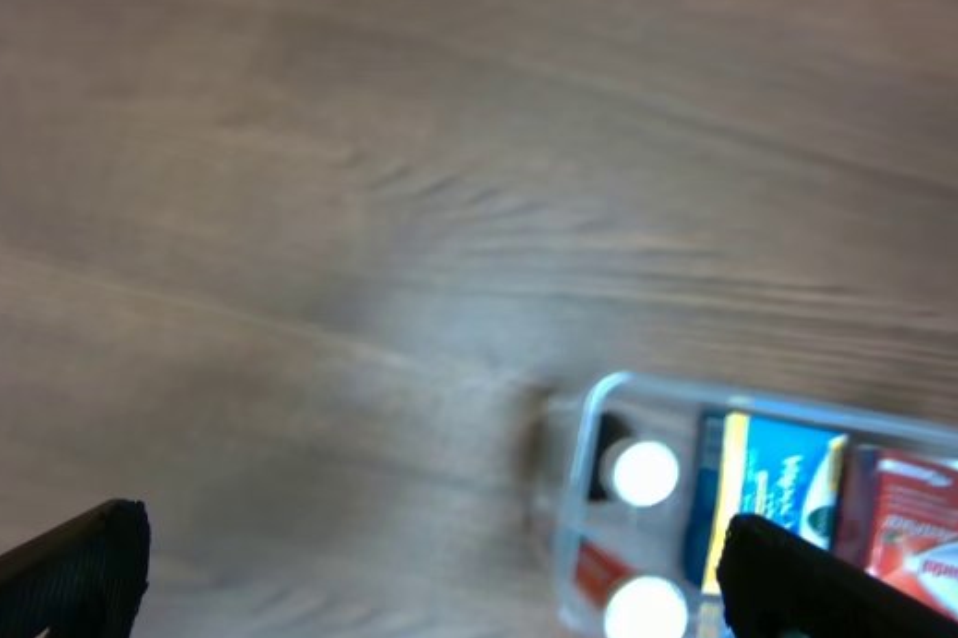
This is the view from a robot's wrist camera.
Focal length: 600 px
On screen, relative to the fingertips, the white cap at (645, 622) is lower.
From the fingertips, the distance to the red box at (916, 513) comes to 15 inches.
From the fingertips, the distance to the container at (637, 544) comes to 14 inches.
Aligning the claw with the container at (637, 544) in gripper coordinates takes 5 inches to the right and 9 inches down.
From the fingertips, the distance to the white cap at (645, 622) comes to 8 inches.
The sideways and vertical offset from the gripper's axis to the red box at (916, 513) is 11 inches to the right and 7 inches down.
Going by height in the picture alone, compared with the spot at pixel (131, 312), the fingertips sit lower.
